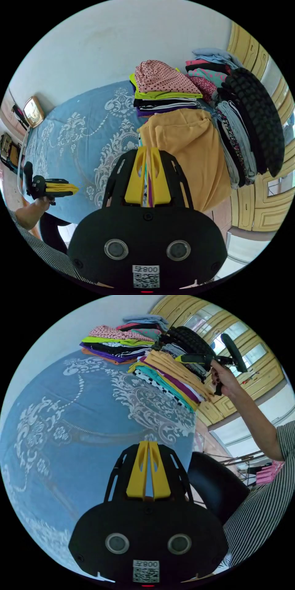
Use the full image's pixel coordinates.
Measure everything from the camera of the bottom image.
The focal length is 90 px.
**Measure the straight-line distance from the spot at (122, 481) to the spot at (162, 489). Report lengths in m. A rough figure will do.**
0.03

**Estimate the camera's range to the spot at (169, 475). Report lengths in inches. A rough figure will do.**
3

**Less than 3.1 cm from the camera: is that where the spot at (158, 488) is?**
No

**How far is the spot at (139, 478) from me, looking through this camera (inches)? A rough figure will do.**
3

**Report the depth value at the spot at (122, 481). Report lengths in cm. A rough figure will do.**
7

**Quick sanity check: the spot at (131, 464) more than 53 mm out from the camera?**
Yes

